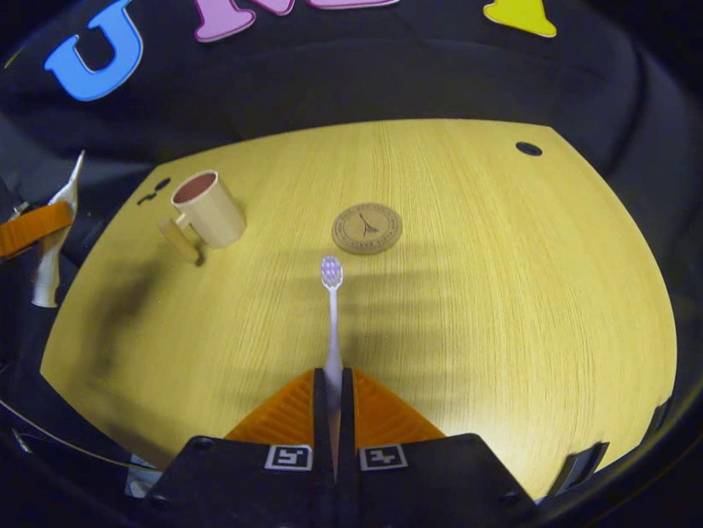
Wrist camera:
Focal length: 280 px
Q: Okay, the coaster at pixel (x=367, y=228) versus the pale wooden worktop at pixel (x=499, y=299): which one's closer to the camera?
A: the pale wooden worktop
Q: Guess how far the spot at (x=152, y=207) is from the lens.
A: roughly 18.6 inches
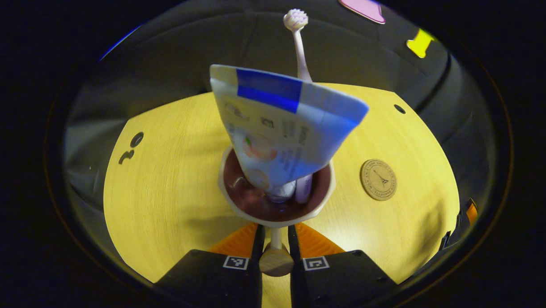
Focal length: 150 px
Q: Okay, the spot at (x=290, y=60) versus the light yellow wooden desktop at pixel (x=171, y=185): which one's closer to the camera?
A: the light yellow wooden desktop at pixel (x=171, y=185)
Q: Guess how far the spot at (x=327, y=175) is from the lens.
A: roughly 3.5 inches
